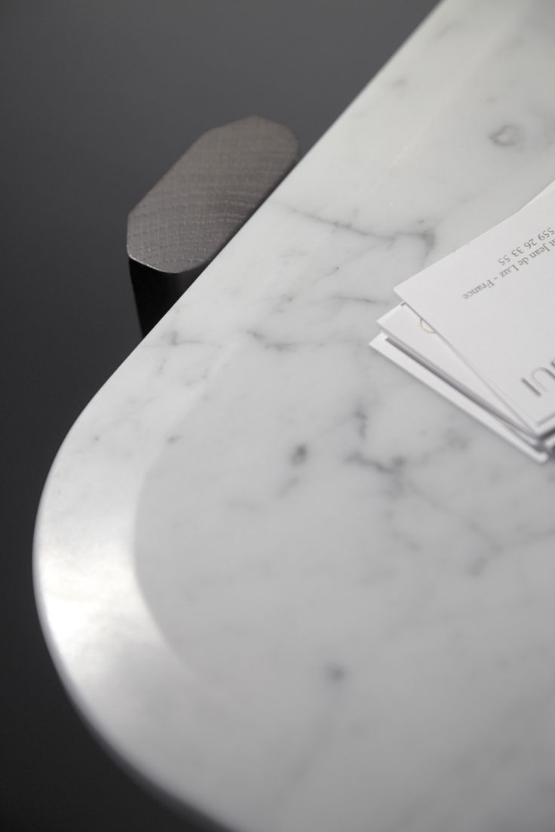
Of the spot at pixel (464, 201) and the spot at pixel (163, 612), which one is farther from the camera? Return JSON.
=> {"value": "spot at pixel (464, 201)"}
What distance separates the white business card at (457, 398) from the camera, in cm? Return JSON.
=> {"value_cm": 36.7}
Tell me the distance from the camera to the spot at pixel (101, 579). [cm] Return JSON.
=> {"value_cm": 34.2}
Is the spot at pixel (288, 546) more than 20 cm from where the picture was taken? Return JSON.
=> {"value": true}
